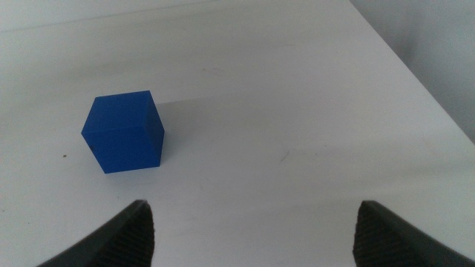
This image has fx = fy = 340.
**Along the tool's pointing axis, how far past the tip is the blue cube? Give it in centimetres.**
15.9 centimetres.

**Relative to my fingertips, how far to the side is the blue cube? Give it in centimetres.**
10.1 centimetres to the left.

